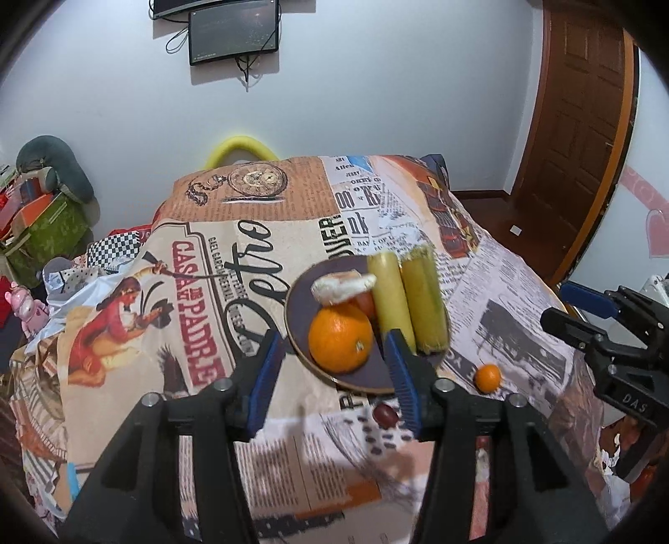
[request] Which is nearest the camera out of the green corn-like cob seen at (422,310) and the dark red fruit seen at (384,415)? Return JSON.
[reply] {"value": "dark red fruit"}
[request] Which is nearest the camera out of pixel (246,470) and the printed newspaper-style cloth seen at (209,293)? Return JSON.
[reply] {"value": "pixel (246,470)"}
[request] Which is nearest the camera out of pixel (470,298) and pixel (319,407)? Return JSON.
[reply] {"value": "pixel (319,407)"}
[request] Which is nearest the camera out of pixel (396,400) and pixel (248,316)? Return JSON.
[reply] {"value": "pixel (396,400)"}
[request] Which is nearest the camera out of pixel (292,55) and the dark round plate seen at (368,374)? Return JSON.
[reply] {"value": "dark round plate seen at (368,374)"}
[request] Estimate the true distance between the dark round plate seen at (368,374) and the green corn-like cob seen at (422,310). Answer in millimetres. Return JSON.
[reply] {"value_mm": 83}
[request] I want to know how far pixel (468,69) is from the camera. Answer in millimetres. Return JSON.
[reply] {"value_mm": 1075}
